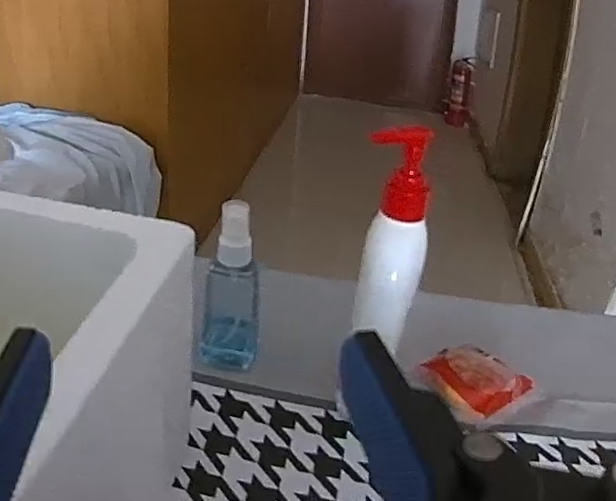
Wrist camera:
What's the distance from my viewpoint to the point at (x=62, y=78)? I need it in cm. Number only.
135.6
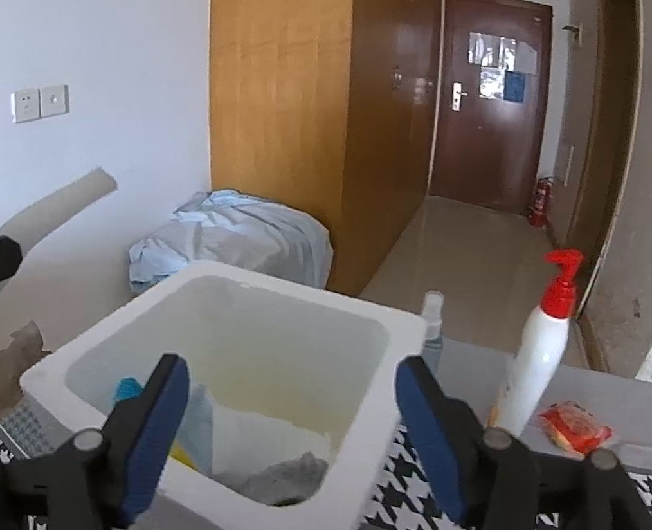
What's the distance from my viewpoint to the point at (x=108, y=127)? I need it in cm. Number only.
103.8
